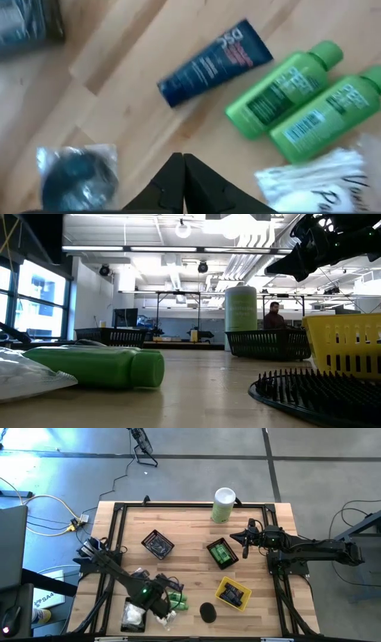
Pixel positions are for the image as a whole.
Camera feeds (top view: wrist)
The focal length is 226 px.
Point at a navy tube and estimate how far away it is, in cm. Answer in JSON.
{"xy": [214, 63], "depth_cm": 19.8}
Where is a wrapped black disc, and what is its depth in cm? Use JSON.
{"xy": [79, 177], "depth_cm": 24.7}
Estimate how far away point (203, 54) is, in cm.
20.0
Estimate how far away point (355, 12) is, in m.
0.192
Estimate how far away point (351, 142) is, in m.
0.199
